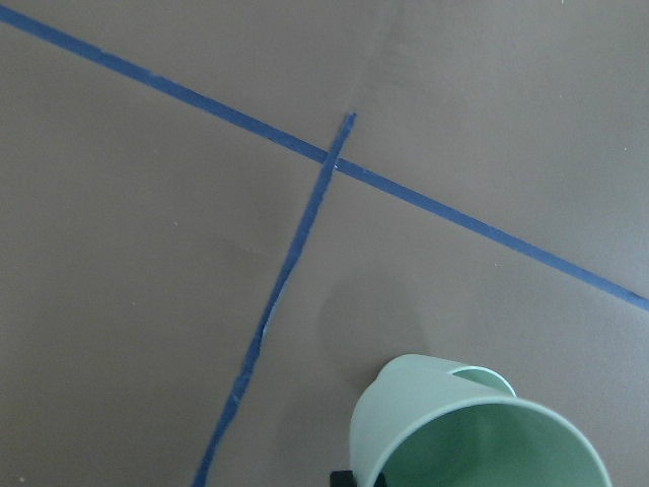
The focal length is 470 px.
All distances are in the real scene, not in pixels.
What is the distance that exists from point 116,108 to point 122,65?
2.8 centimetres

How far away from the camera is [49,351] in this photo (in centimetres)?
29.8

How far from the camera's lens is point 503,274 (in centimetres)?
37.3

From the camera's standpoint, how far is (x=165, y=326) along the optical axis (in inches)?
12.39

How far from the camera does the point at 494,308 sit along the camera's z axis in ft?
1.221

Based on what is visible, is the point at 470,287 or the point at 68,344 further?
the point at 470,287

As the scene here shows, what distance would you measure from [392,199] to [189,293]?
160 millimetres

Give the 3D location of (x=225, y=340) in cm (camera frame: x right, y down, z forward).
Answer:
(-6.8, 6.5, 32.4)

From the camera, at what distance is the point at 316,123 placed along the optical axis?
33.5cm

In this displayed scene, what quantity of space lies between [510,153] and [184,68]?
252 millimetres

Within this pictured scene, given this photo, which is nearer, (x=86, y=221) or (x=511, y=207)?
(x=86, y=221)

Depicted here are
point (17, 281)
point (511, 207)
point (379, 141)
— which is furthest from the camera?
point (511, 207)

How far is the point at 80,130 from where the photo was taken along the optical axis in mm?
302

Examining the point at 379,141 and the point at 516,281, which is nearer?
the point at 379,141

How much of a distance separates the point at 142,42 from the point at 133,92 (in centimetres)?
3.4

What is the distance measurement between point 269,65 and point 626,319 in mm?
359

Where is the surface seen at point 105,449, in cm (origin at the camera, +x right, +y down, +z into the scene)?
(-14.3, 13.4, 30.8)

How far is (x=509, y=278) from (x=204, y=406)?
0.250 metres

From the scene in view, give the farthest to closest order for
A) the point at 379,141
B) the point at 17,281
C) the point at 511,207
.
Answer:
the point at 511,207 → the point at 379,141 → the point at 17,281

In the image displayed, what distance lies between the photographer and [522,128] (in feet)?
1.230

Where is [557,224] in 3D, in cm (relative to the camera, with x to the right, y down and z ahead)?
(19.0, -1.7, 38.4)

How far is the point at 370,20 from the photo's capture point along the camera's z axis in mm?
343

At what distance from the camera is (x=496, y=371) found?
14.66 inches
